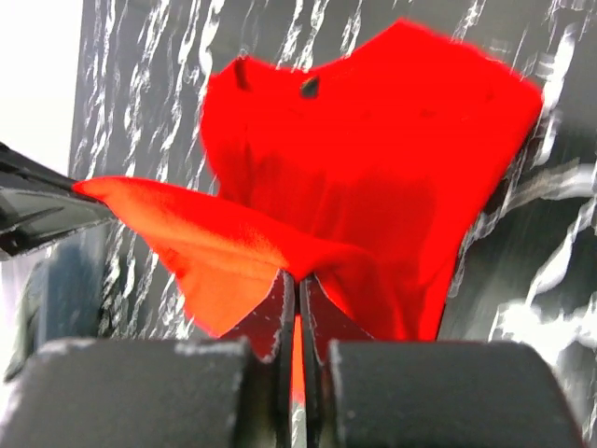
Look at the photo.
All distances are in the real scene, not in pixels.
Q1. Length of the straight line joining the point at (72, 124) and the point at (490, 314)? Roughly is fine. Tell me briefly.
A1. About 28 inches.

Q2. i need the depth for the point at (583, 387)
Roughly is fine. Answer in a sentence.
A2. I'd estimate 7 inches.

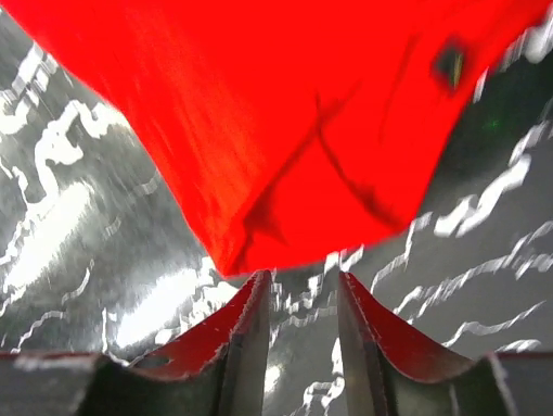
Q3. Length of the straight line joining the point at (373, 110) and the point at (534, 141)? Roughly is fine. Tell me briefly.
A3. About 3 inches.

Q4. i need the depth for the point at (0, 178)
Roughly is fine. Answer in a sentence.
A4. I'd estimate 12 inches.

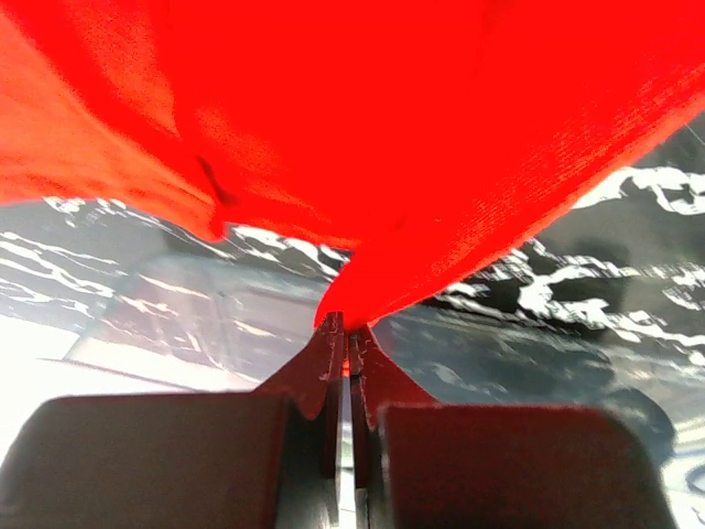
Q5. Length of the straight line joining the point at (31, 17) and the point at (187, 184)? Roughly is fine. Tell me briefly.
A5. About 3 inches.

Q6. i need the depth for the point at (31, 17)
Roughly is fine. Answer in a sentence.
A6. I'd estimate 5 inches.

